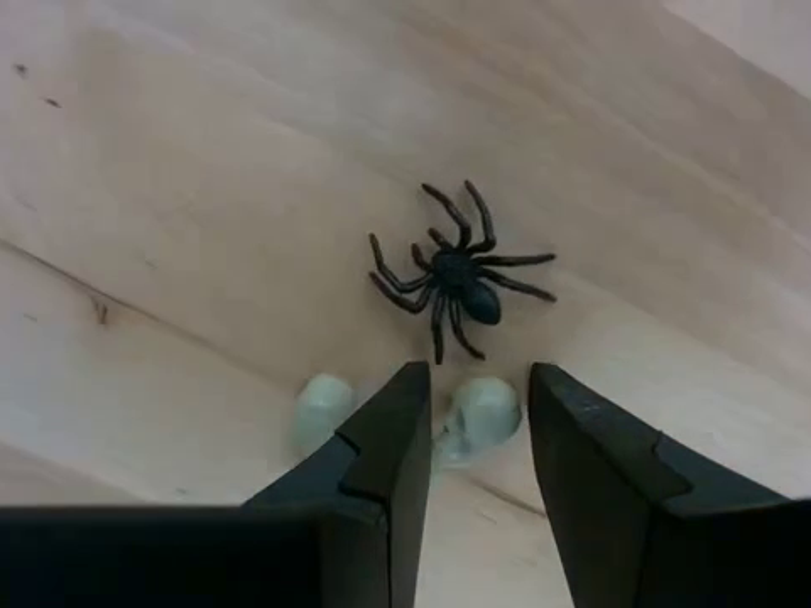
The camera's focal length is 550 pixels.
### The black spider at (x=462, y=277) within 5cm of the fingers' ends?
Yes

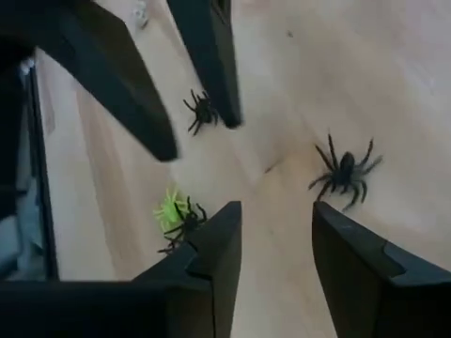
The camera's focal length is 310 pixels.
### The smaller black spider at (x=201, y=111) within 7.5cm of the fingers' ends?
No

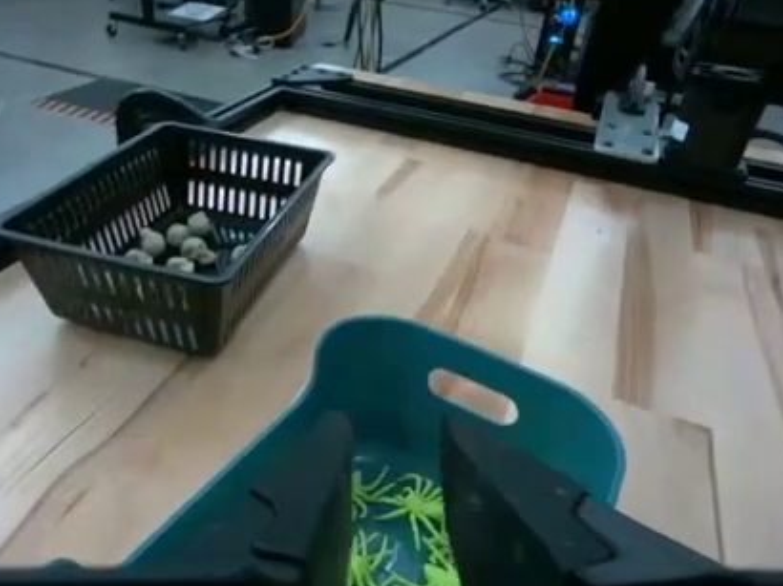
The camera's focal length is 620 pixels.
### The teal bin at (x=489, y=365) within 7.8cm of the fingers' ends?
No

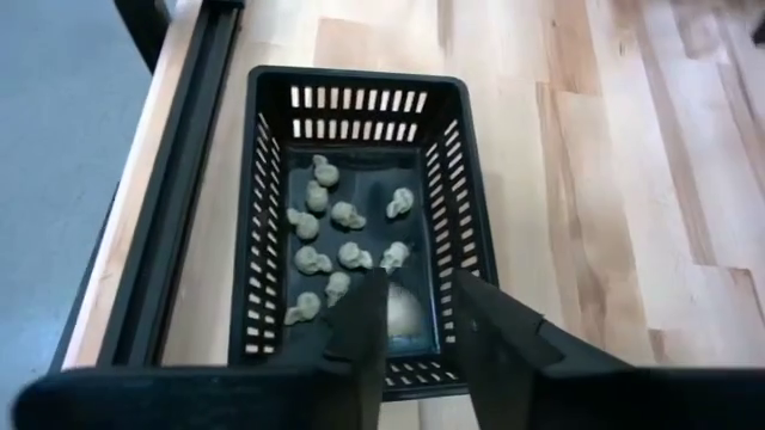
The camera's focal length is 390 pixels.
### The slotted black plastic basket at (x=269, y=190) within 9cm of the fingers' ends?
No

